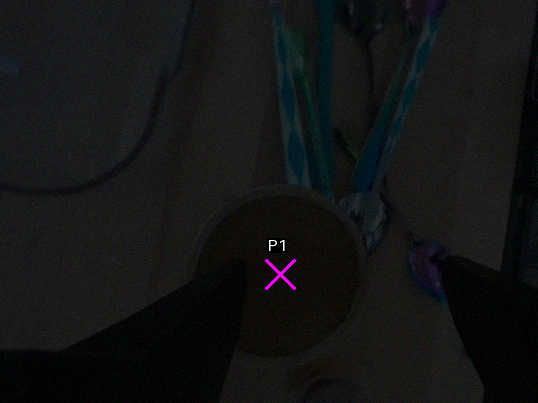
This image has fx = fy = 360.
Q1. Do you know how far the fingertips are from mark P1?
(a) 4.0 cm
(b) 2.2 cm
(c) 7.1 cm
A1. b

